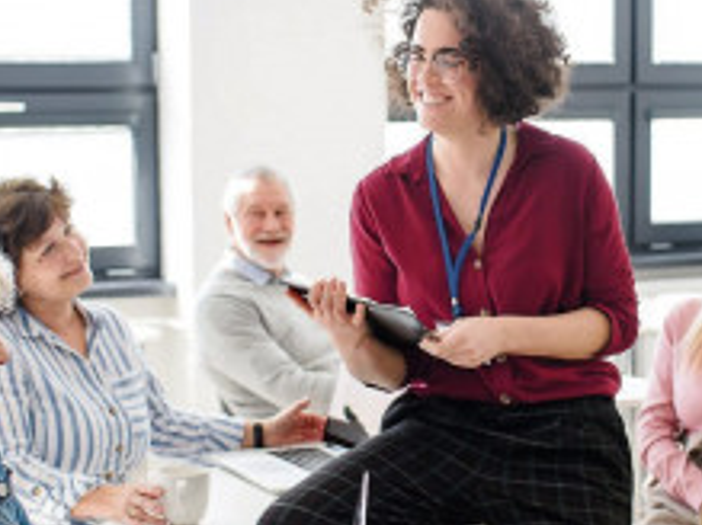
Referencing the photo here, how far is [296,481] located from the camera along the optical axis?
9.69 feet

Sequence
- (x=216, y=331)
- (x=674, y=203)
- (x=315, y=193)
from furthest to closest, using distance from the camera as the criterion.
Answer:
(x=674, y=203) → (x=315, y=193) → (x=216, y=331)

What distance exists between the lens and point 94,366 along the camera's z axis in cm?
310

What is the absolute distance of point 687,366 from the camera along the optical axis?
3435mm

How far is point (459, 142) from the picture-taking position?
9.22ft

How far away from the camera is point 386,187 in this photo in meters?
2.82

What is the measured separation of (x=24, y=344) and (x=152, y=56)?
2905 mm

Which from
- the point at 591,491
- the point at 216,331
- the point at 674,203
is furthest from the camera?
the point at 674,203

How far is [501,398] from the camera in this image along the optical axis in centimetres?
272

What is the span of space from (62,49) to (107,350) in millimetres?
2777

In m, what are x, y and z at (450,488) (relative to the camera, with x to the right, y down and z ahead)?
(0.15, 0.34, 2.74)

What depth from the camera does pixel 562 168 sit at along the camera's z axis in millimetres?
2745

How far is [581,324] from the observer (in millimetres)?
2677

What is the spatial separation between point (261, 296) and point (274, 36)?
163 cm

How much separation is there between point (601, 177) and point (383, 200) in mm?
339

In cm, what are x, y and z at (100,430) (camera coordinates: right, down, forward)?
(-41, 28, 302)

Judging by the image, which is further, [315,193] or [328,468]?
[315,193]

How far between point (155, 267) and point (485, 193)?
3.22m

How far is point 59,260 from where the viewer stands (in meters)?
3.09

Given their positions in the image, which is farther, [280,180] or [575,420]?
[280,180]

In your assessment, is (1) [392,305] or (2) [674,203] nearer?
(1) [392,305]

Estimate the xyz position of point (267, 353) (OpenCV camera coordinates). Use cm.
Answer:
(-18, 20, 402)

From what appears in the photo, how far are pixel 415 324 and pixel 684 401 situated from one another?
96 cm
